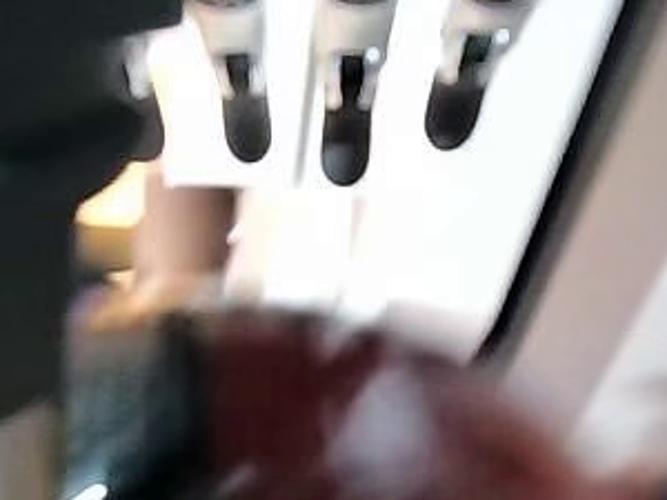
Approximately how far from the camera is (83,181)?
0.06 meters

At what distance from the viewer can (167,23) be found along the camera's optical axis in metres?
0.07

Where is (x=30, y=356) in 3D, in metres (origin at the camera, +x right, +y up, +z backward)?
(-0.031, -0.011, -0.068)

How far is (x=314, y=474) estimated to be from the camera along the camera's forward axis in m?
0.13

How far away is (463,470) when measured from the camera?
0.443 ft

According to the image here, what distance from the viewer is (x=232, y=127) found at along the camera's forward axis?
16.4 cm

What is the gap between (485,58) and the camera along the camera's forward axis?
0.15 meters

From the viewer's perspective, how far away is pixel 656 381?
34.8 cm

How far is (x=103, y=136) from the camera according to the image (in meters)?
0.06

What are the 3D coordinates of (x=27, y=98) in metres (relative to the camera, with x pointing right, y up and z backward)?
(-0.024, 0.012, -0.055)

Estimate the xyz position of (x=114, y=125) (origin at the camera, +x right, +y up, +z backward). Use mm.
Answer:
(-20, 11, -64)

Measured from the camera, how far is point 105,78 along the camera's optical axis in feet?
0.20

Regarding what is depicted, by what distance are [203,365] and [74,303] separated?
0.219 feet
